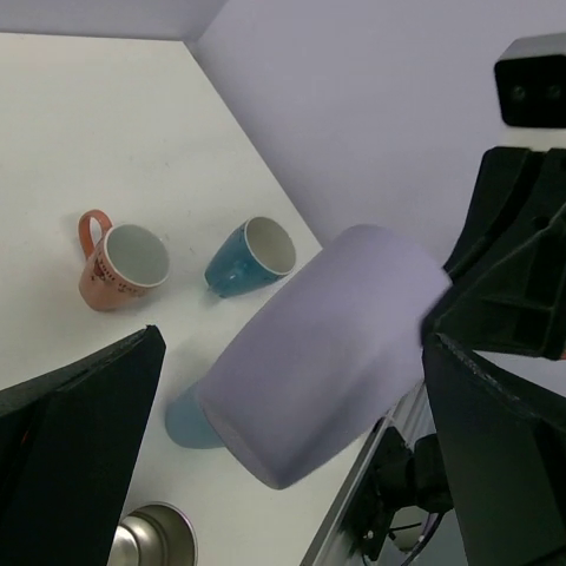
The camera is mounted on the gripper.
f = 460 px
Gripper yanks the blue cup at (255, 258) sideways, camera view: which way does it go, left or right? right
Suppose a pointer is wrongly resting on the salmon-pink mug instead of the blue cup. To fix it, should it slide left or right in the picture? right
Which side should I shove the salmon-pink mug from, left or right, so it slides out of the frame across the more distant side edge? left
